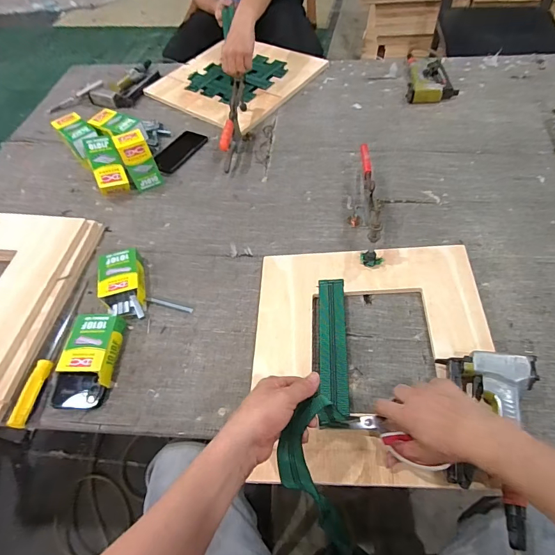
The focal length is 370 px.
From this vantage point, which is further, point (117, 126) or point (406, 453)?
point (117, 126)

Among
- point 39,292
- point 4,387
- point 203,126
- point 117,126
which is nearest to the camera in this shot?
point 4,387

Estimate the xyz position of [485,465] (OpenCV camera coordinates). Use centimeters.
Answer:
(23.3, 21.0, 38.2)

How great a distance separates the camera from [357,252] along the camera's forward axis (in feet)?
2.41

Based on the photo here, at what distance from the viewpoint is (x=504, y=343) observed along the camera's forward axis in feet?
1.93

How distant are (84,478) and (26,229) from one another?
705 millimetres

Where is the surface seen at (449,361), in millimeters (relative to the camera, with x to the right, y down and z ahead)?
(268, 131, 547)

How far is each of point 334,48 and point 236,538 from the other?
8.728ft

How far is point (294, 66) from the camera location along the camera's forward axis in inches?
48.37

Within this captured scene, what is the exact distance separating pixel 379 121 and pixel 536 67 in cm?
52.5

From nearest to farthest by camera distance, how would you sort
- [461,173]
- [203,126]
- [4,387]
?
[4,387], [461,173], [203,126]

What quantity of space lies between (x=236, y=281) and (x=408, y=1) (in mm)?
1809

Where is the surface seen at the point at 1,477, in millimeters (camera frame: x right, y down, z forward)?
(-788, 582, 1115)

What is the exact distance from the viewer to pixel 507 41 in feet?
4.44

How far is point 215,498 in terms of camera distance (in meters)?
0.38

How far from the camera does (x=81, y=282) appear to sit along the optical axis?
798 millimetres

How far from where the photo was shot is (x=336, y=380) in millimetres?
585

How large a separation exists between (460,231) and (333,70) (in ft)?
2.49

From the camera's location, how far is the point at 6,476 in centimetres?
111.7

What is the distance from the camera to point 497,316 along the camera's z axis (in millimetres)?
624

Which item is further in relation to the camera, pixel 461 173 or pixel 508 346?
pixel 461 173

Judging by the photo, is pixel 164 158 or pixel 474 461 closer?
pixel 474 461

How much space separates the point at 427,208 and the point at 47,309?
78.8 cm
